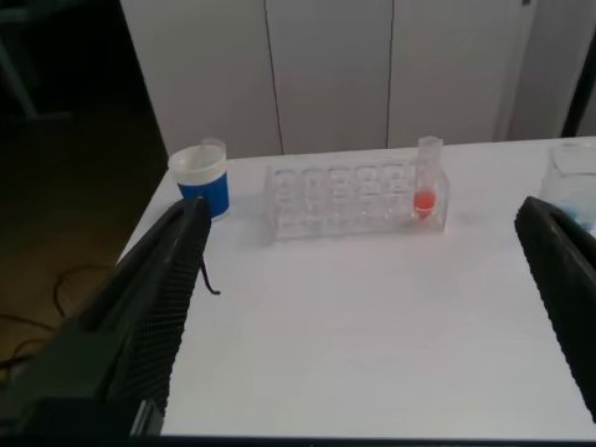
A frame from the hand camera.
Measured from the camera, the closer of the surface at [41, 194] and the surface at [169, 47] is the surface at [169, 47].
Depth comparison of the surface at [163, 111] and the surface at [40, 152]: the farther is the surface at [40, 152].
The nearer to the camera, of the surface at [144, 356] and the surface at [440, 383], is the surface at [144, 356].
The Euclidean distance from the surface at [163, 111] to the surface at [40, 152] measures 1.72 meters.
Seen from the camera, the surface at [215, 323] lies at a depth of 0.44 meters.
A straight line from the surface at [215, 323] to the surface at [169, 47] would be 1.02 meters long.
